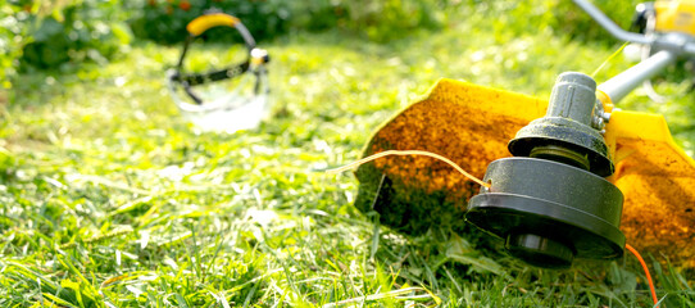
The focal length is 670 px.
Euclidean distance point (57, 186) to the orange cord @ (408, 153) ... 46 centimetres
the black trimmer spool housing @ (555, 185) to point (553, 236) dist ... 4 centimetres
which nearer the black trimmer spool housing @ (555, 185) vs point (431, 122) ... the black trimmer spool housing @ (555, 185)
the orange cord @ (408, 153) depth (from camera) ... 54 centimetres
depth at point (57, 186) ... 78 centimetres
